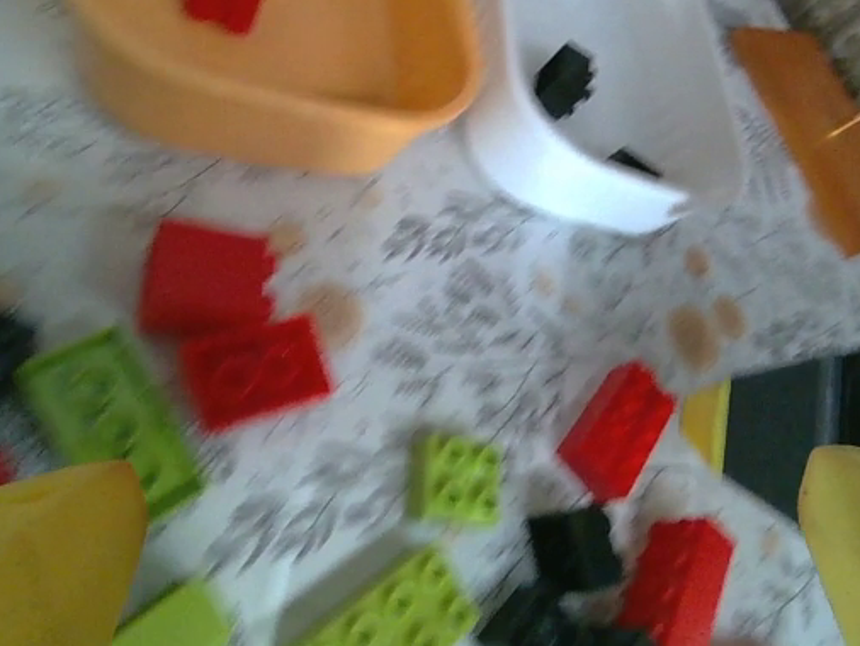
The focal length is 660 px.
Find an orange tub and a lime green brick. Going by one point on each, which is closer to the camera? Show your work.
Orange tub: at (356, 62), depth ≈ 33.9 cm
Lime green brick: at (454, 470), depth ≈ 25.4 cm
Comparison: 25.4 < 33.9
Answer: lime green brick
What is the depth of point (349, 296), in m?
0.285
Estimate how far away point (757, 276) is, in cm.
44.4
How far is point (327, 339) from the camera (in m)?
0.272
